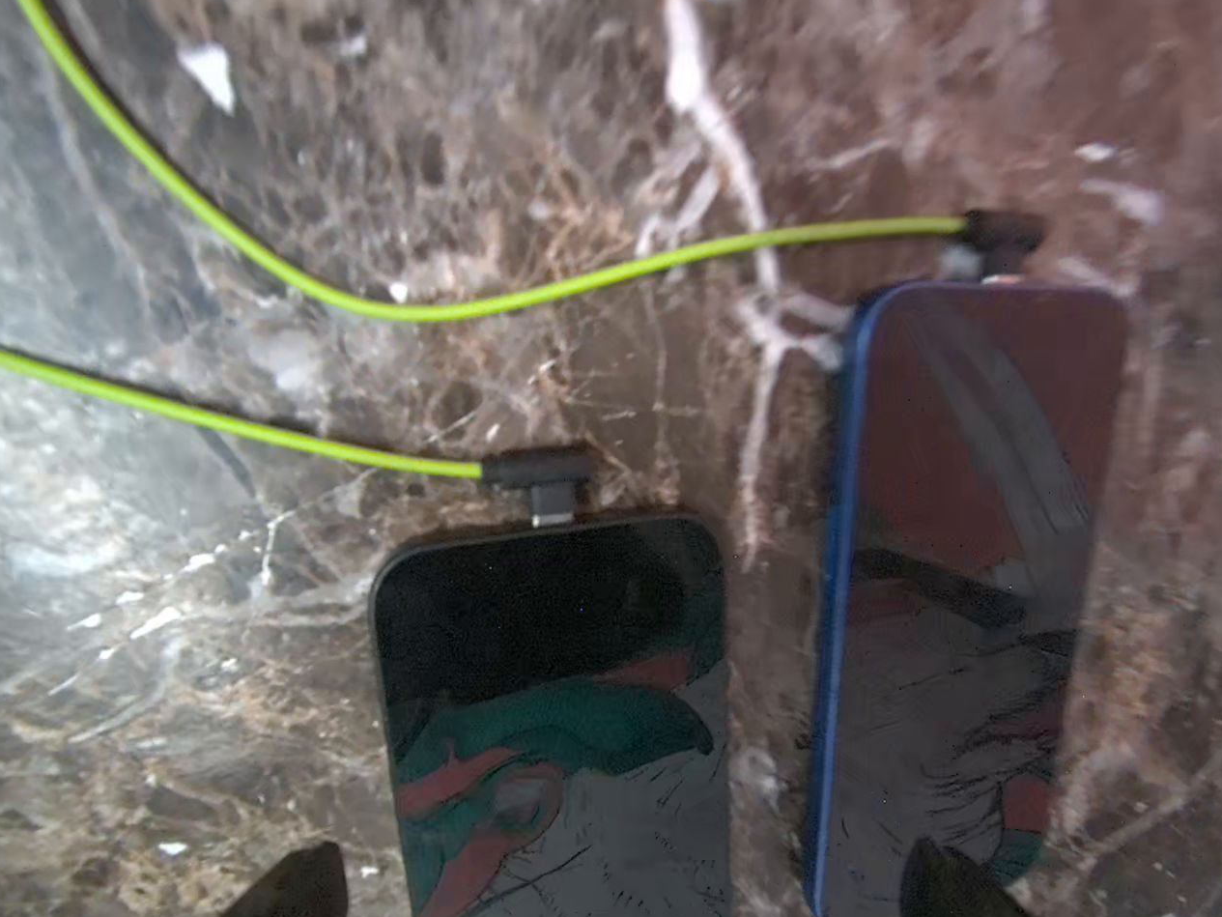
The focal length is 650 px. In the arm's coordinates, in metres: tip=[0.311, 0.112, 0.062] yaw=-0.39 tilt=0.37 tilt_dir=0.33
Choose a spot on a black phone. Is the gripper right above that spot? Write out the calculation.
Black phone: at (560, 719)
Spot straight below the gripper: (560, 723)
Gap right in the image ≈ 0.000 m
Gap up in the image ≈ 0.001 m
Image right, in the arm's axes = (cos(yaw), sin(yaw)) = (cos(-0.39), sin(-0.39)) = (0.925, -0.380)
Image up, in the arm's axes = (-sin(yaw), cos(yaw)) = (0.380, 0.925)
Move = gap right × image right + gap up × image up = 0.000 × (0.925, -0.380) + 0.001 × (0.380, 0.925) = (0.000, 0.001) m
New position = tip + move = (0.311, 0.112) + (0.000, 0.001) = (0.311, 0.113) m
Distance to move = √(0.000² + 0.001²) = 0.001 m
Lined up (within 0.02 m)? 0.001 < 0.02, so yes
